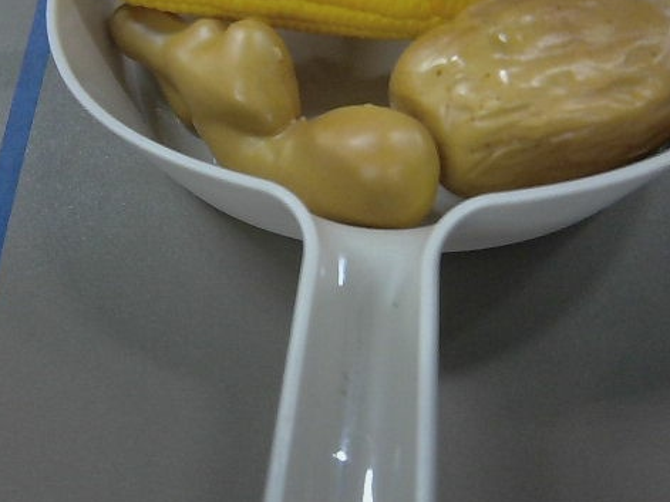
how far away is the spot at pixel (x=197, y=229) from the spot at pixel (x=642, y=2)
A) 0.238 m
B) 0.151 m
C) 0.096 m
D) 0.061 m
B

What's the depth to the spot at pixel (x=612, y=214)?
A) 0.358 m
B) 0.215 m
C) 0.129 m
D) 0.077 m
B

Estimate the camera's range to the spot at pixel (x=642, y=2).
A) 0.303 m
B) 0.183 m
C) 0.111 m
B

For the log: distance between the spot at pixel (x=242, y=73) and the spot at pixel (x=307, y=125)?
A) 0.025 m
B) 0.012 m
A

Would the spot at pixel (x=242, y=73) be farther from the viewpoint than the spot at pixel (x=71, y=209)?
A) No
B) Yes
A

Please report the distance between the lens and the spot at pixel (x=307, y=125).
A) 0.190 m
B) 0.050 m
C) 0.098 m
A

